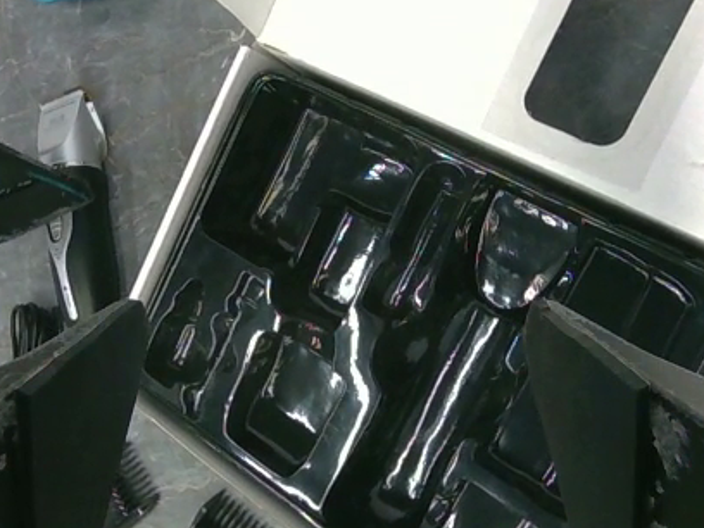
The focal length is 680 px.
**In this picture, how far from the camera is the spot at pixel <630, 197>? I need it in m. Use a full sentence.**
The image puts the spot at pixel <630, 197> at a depth of 0.275 metres.

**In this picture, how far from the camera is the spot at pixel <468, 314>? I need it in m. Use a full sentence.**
The image puts the spot at pixel <468, 314> at a depth of 0.316 metres.

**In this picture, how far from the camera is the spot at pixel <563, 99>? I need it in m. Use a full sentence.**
The image puts the spot at pixel <563, 99> at a depth of 0.341 metres.

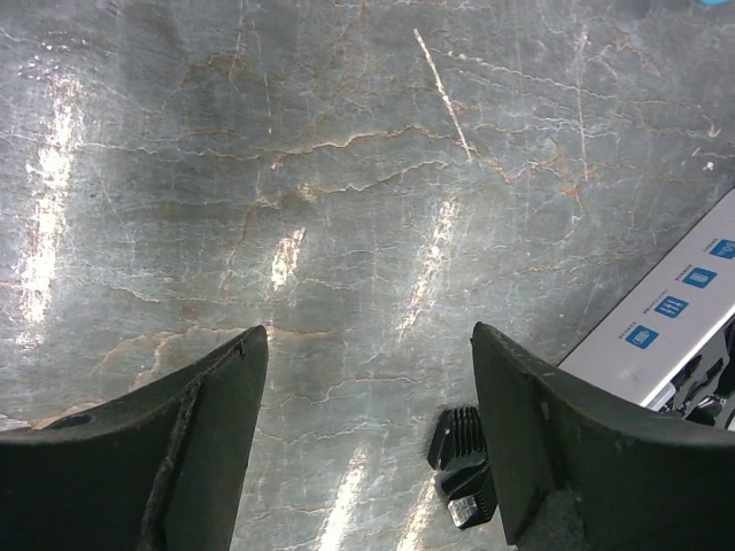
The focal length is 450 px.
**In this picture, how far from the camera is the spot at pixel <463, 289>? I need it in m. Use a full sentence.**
The image puts the spot at pixel <463, 289> at a depth of 0.264 metres.

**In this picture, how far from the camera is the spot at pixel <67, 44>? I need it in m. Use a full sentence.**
The image puts the spot at pixel <67, 44> at a depth of 0.152 metres.

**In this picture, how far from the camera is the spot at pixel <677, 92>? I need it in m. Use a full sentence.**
The image puts the spot at pixel <677, 92> at a depth of 0.281 metres.

